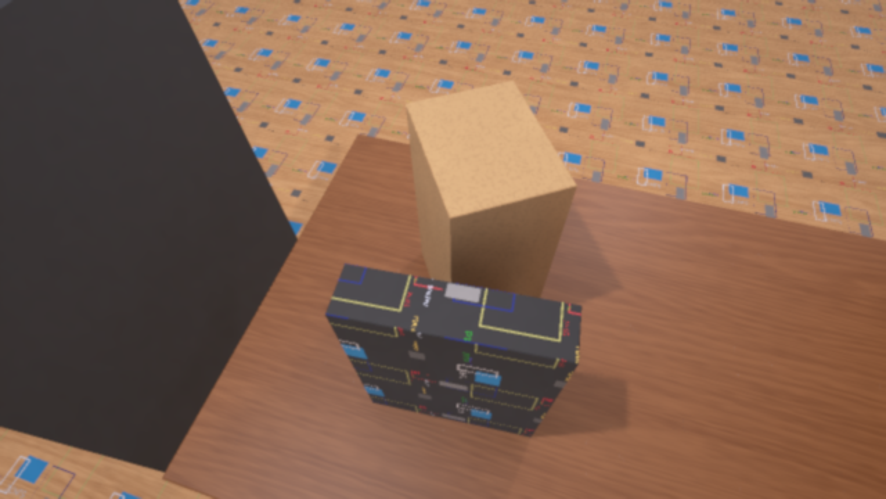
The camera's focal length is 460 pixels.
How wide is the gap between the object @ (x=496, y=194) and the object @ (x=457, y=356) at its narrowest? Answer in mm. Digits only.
44
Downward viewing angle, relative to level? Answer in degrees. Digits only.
57
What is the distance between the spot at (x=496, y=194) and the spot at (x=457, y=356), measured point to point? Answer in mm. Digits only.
129
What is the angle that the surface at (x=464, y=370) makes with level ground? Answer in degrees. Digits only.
90
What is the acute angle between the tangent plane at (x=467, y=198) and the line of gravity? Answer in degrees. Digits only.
90
